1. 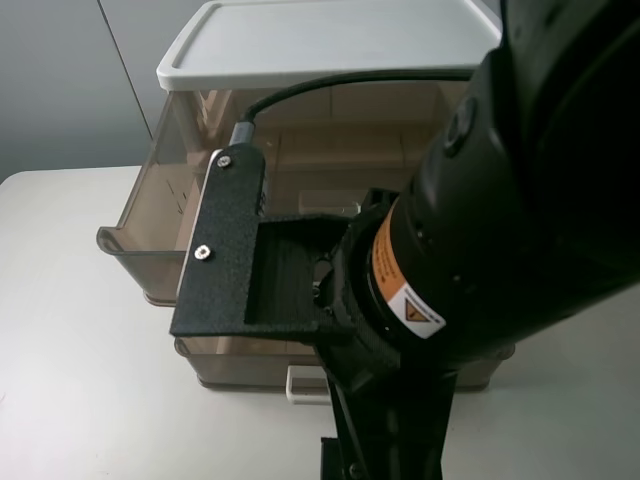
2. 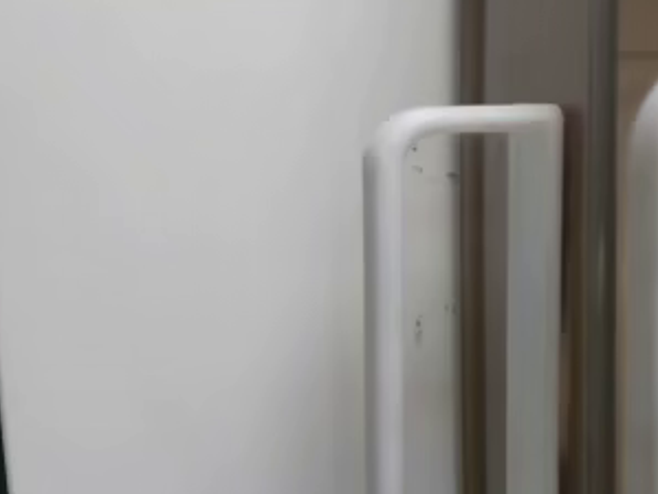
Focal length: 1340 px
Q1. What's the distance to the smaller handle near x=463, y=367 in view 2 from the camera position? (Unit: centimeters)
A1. 31.1 cm.

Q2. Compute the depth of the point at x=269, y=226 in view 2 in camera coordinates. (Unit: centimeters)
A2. 30.5 cm.

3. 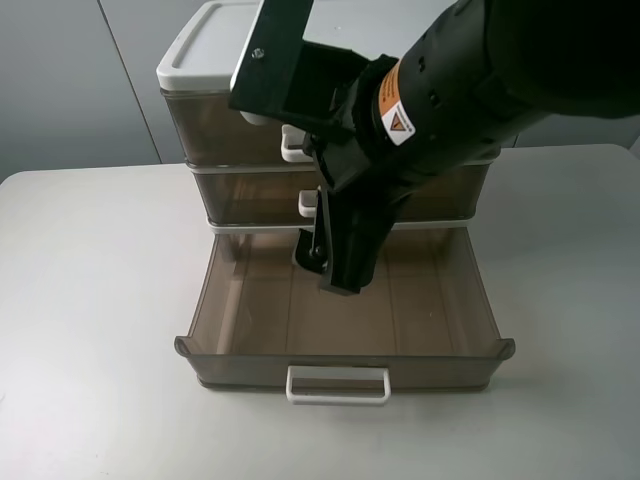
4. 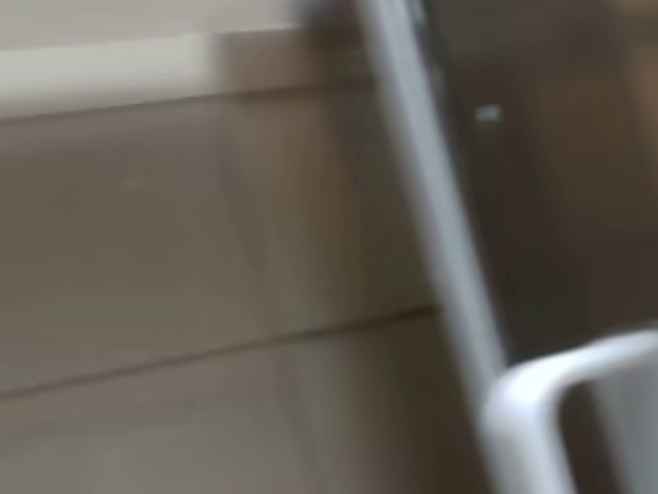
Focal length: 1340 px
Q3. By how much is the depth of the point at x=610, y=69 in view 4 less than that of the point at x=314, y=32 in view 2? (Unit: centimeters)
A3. 6.3 cm.

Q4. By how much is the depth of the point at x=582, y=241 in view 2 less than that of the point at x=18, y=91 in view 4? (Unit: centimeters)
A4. 9.5 cm.

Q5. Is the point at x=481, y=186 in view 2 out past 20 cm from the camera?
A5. Yes.

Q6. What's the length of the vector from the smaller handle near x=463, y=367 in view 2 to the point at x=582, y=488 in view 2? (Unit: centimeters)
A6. 7.7 cm.

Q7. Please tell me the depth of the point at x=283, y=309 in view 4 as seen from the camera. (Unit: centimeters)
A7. 34.8 cm.

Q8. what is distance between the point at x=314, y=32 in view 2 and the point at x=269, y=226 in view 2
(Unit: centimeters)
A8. 4.4 cm.

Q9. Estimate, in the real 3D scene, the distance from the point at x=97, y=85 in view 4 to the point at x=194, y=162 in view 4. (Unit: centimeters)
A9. 3.1 cm.

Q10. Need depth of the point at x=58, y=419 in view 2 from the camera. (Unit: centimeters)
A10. 30.3 cm.

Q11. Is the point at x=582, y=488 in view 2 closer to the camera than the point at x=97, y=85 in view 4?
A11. Yes.

